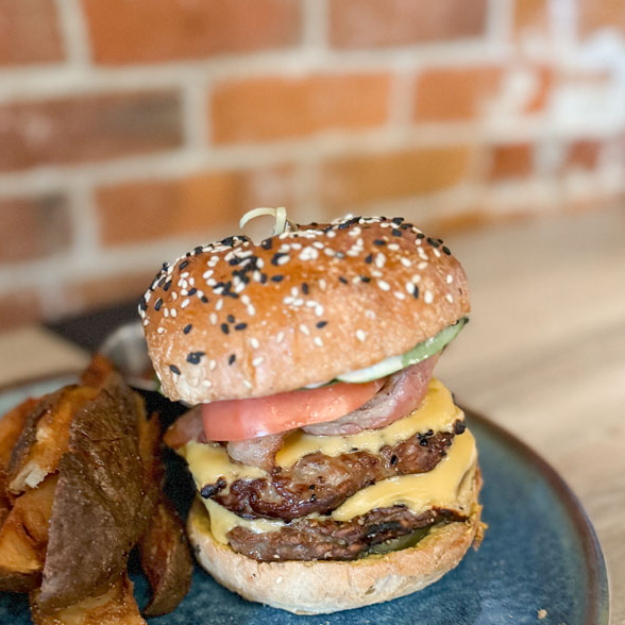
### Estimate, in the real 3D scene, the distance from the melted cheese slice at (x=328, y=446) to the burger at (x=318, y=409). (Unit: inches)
0.7 inches

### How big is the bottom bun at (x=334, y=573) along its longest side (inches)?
4.0 inches

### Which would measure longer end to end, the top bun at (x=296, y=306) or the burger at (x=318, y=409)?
The burger

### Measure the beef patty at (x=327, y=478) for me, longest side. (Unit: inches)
3.9 inches

